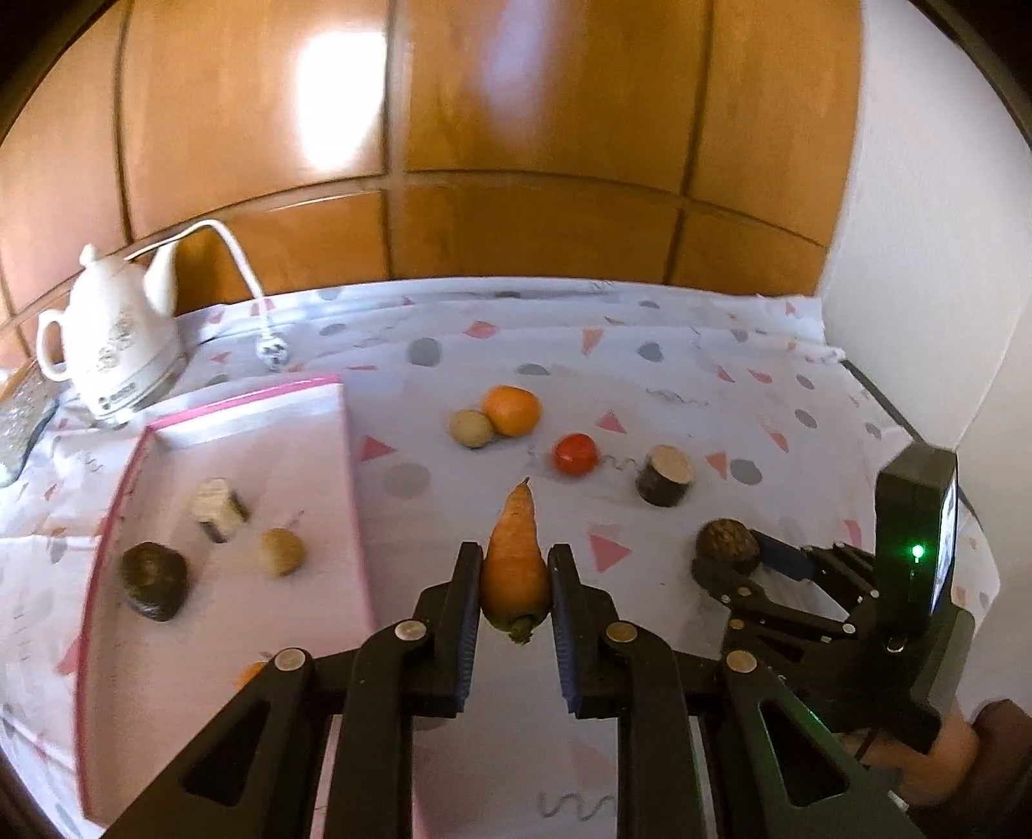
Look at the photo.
open gripper how much for the orange carrot? 1.7 cm
Which is closer to the camera if you compare the tan round fruit and the orange carrot? Closer: the orange carrot
